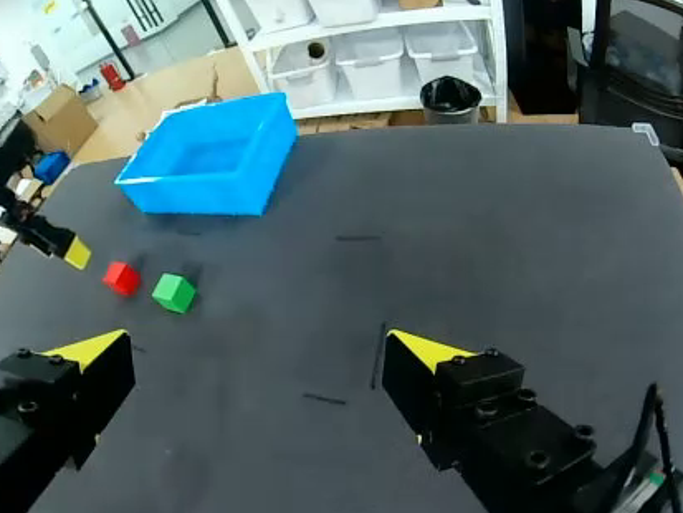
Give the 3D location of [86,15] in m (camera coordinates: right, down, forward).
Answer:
(-2.892, -2.826, 2.556)

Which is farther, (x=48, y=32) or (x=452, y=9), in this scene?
(x=48, y=32)

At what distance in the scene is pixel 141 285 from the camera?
381 millimetres

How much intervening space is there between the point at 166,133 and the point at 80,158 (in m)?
2.867

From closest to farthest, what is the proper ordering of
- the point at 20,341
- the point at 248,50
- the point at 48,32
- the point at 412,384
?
the point at 412,384, the point at 20,341, the point at 248,50, the point at 48,32

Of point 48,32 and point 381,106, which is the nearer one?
point 381,106

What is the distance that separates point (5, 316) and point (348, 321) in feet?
1.979

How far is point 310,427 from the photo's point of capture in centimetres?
25.3

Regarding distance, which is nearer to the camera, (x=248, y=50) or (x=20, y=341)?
(x=20, y=341)

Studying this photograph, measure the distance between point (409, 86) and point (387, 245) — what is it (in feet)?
4.309

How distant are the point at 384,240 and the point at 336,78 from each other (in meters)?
1.397

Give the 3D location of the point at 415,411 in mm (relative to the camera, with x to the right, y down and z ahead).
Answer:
(26, 50, 104)

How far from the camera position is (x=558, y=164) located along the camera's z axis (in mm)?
334

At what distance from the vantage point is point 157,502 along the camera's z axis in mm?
224

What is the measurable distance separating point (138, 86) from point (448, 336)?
411.0 centimetres

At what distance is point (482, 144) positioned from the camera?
38.2 centimetres

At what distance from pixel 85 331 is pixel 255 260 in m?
0.252

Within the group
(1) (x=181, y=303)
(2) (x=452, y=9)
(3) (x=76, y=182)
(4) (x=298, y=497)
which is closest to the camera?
(4) (x=298, y=497)

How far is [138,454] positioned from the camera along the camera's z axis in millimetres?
254

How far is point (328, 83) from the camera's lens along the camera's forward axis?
1441 millimetres

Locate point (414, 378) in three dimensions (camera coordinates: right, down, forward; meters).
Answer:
(0.024, 0.039, 0.107)

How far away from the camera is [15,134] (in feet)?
0.645

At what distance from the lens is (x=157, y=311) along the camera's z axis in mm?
352
